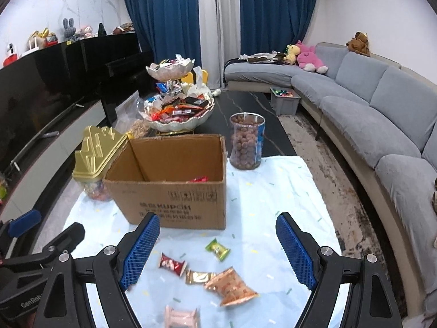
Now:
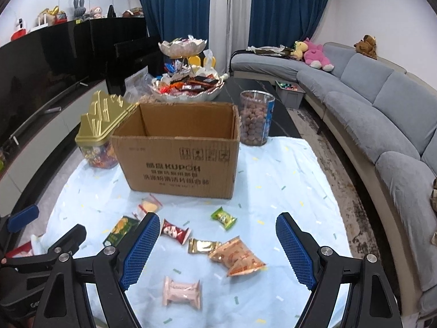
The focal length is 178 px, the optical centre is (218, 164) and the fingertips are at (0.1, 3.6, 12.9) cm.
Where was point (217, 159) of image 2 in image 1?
[205, 199]
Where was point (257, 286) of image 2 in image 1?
[251, 311]
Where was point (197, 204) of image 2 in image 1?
[193, 236]
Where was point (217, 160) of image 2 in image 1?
[205, 200]
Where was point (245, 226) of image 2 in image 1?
[238, 256]
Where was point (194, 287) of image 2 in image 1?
[191, 315]
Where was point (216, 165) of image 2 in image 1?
[205, 204]
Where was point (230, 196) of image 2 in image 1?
[224, 227]
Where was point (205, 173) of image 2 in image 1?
[195, 210]
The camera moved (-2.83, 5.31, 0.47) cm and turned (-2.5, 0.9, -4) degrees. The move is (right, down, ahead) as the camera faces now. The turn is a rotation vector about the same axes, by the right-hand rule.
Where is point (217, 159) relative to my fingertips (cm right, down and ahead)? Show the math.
Match in image 1: (205, 199)
Lens distortion: small
Without the rotation = (205, 199) rotated by (2.5, -0.9, 4) degrees = (200, 190)
Disparity in y = 190 - 159 = 31 px
Pixels from centre = 190 - 164 = 26 px
Depth = (focal length · move down - pixels from centre · move ahead) / disparity = (178 · 5.31 - 26 · 0.47) / 31 = (945.18 - 12.22) / 31 = 932.96 / 31 = 30.1 cm
Right of the camera = (x - centre x) · depth / focal length = (217 - 218) · 30.1 / 178 = -0.2 cm
Down from the camera = (y - centre y) · depth / focal length = (159 - 164) · 30.1 / 178 = -0.8 cm
From the fingertips = (right, down, depth) - fingertips = (-0.2, -0.8, 30.1) - (0.1, 3.6, 12.9) = (-0.3, -4.4, 17.2) cm
Would closing now pinch that exact spot? no
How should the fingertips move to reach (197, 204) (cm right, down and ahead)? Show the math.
Match in image 1: (193, 236)
Lens distortion: too large to triangulate
Depth by eye ≈ 35.7 cm
Right of the camera = (x - centre x) · depth / focal length = (197 - 218) · 35.7 / 178 = -4.2 cm
Down from the camera = (y - centre y) · depth / focal length = (204 - 164) · 35.7 / 178 = 8.0 cm
From the fingertips = (right, down, depth) - fingertips = (-4.2, 8.0, 35.7) - (0.1, 3.6, 12.9) = (-4.3, 4.4, 22.8) cm
Would closing now pinch that exact spot? no
